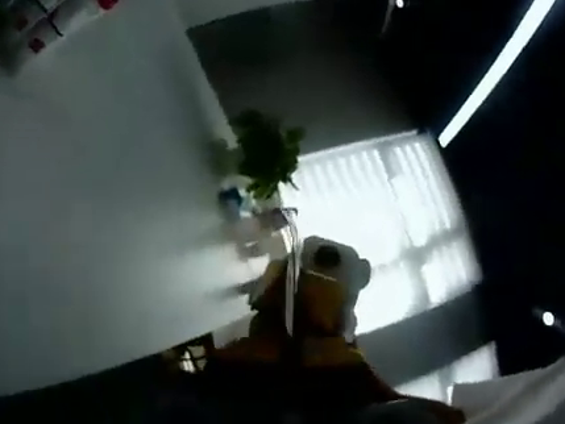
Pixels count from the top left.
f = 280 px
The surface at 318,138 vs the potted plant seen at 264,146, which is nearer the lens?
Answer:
potted plant seen at 264,146
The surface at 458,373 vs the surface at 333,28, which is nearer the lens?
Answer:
surface at 458,373
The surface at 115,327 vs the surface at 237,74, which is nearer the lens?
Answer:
surface at 115,327
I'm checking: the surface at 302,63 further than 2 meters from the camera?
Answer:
yes
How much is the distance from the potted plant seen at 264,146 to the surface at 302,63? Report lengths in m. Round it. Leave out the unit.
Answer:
2.2
